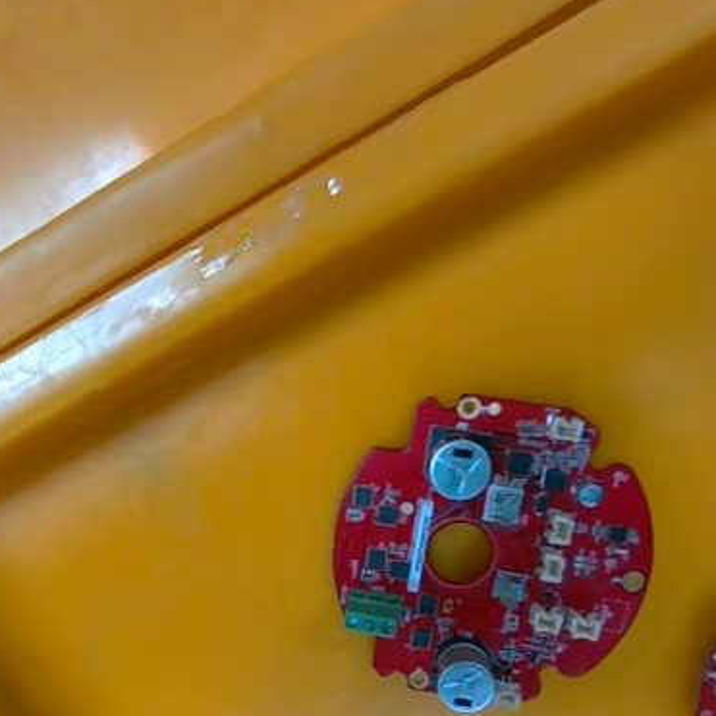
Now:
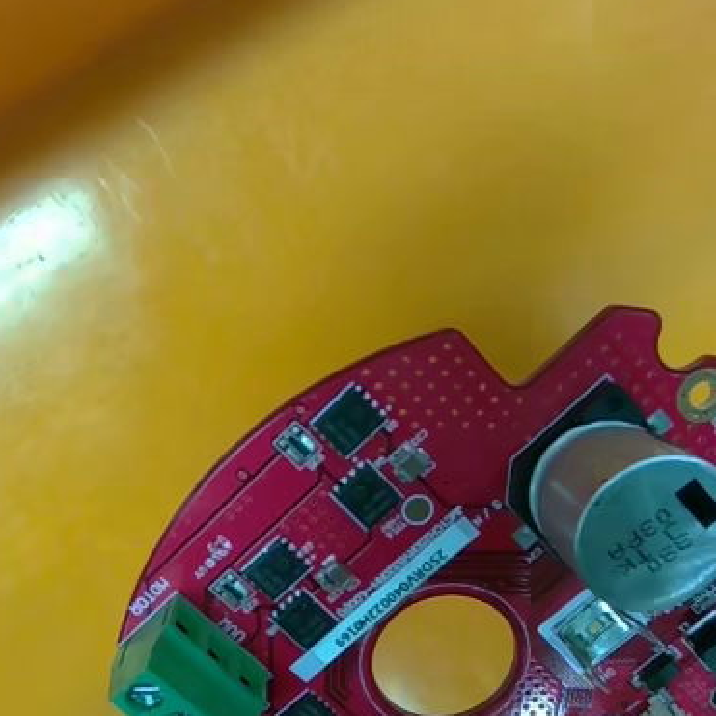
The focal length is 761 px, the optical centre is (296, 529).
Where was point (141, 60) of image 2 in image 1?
[344, 292]
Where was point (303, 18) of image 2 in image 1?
[436, 268]
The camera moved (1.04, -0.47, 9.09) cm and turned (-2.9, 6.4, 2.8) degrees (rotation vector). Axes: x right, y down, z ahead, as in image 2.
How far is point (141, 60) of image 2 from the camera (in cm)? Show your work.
Match in image 1: (344, 292)
Lens distortion: small
Corrected for the turn = (344, 292) rotated by (2.9, -6.4, -2.8) degrees = (246, 249)
Shift in y = 249 - 60 = 189 px
Pixels from centre = 249 - 529 = -280 px
Depth = (focal length × move down - pixels from centre × move ahead) / shift = (761 × (-0.47) - (-280) × 9.09) / 189 = (-357.67 - (-2545.2)) / 189 = 2187.53 / 189 = 11.6 cm
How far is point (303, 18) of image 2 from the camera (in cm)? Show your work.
Match in image 1: (436, 268)
Lens distortion: too large to triangulate
Estimated depth ≈ 11.6 cm
